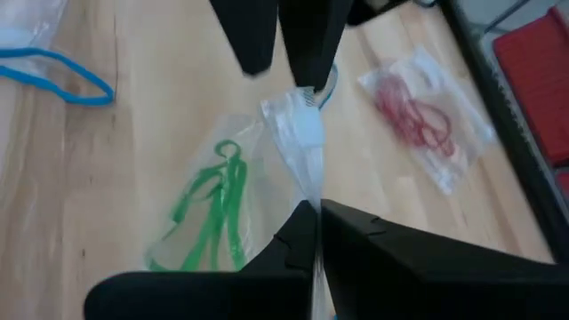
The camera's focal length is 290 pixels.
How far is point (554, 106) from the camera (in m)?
1.03
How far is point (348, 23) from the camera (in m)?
0.20
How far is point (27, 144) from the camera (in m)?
0.19
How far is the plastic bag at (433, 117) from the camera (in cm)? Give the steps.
True span ≈ 15.8 cm
Endpoints: (391, 64), (470, 163)
Span in the image = sqrt((470 - 391)^2 + (163 - 64)^2) = 127 px
Distance from the camera = focal length * true span / span in the image = 290 * 15.8 / 127 = 36.1 cm
